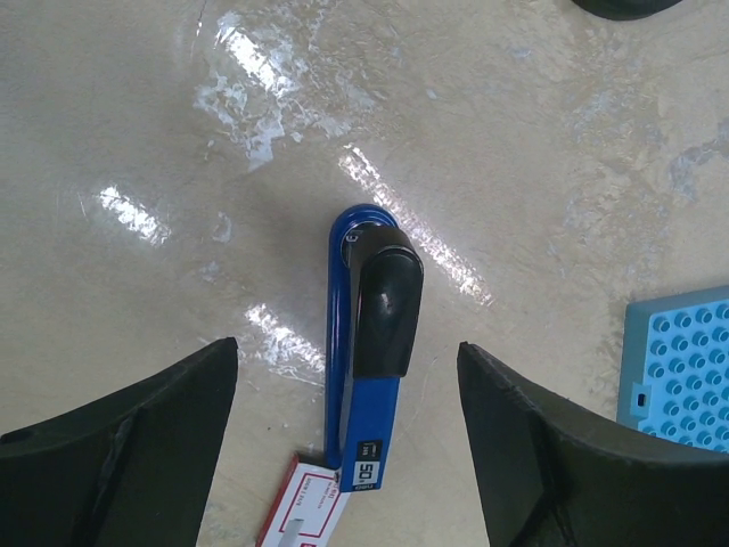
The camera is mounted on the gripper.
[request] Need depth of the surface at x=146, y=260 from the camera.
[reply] About 8.4 in
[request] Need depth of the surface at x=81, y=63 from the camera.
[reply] About 7.3 in
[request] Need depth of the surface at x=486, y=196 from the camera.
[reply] About 9.6 in
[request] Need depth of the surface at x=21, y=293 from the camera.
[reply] About 8.0 in
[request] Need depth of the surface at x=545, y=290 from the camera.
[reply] About 10.6 in
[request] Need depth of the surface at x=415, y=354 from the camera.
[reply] About 10.2 in
